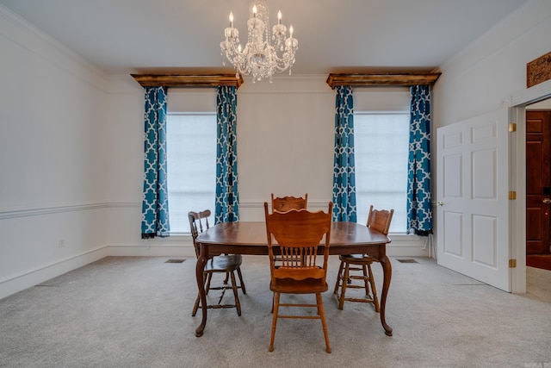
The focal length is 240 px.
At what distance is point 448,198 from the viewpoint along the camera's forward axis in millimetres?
3418

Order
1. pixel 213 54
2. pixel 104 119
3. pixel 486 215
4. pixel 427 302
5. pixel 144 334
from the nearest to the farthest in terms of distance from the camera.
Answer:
pixel 144 334 < pixel 427 302 < pixel 486 215 < pixel 213 54 < pixel 104 119

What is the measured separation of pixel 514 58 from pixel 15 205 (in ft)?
18.9

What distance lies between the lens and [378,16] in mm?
2709

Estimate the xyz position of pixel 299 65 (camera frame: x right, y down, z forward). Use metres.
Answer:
(0.37, -1.85, 3.81)

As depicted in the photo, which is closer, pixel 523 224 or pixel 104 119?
pixel 523 224

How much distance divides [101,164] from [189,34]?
2598 mm

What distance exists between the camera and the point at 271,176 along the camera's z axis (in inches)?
163

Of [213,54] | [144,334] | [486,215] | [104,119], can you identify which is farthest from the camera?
[104,119]

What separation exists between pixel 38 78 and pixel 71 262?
2.43 meters

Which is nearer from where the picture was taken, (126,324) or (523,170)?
(126,324)

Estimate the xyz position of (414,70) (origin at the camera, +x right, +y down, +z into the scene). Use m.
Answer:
(2.27, -1.86, 3.96)

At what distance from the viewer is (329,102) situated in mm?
4105

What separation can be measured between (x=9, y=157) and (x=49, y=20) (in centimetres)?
162

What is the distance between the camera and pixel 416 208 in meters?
3.96

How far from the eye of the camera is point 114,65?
3.82 m

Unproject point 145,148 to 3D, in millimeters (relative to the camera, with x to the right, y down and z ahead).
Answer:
(-2155, -583, 4008)

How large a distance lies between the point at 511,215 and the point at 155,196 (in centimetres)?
472

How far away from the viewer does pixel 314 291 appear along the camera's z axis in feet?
5.62

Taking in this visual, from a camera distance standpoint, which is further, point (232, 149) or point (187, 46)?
point (232, 149)

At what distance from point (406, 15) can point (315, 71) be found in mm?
1547

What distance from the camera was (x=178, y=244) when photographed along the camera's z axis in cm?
408

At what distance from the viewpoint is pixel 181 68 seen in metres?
3.87
